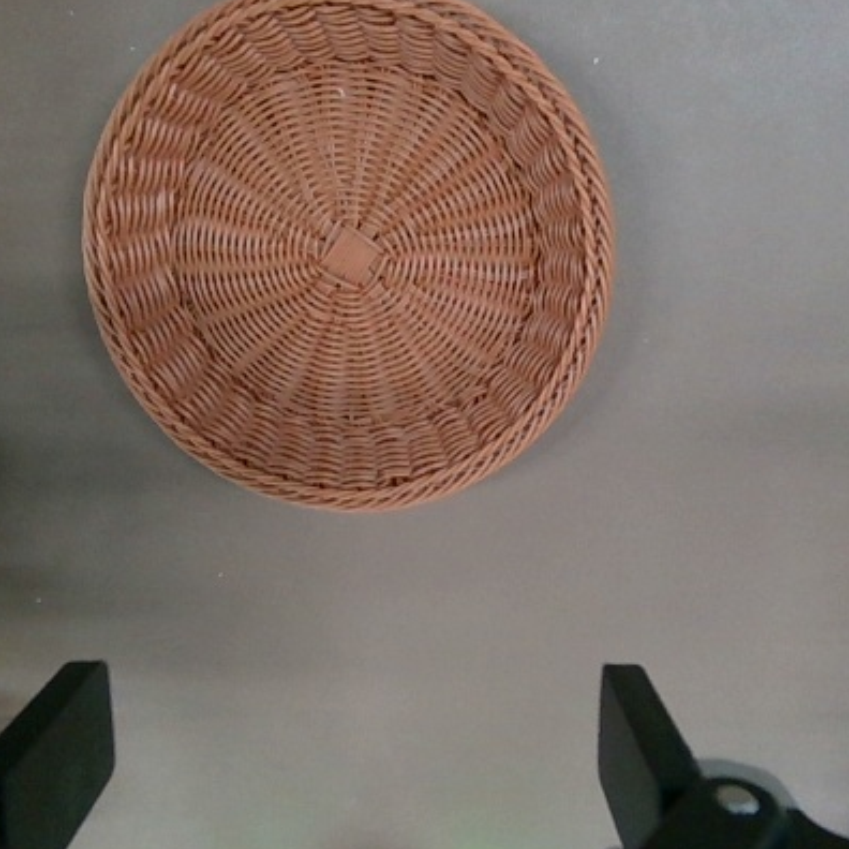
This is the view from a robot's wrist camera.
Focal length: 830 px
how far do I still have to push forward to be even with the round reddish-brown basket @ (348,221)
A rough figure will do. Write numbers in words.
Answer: thirty-five centimetres
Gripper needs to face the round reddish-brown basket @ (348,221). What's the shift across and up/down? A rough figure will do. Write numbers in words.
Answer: three centimetres to the left / eleven centimetres up
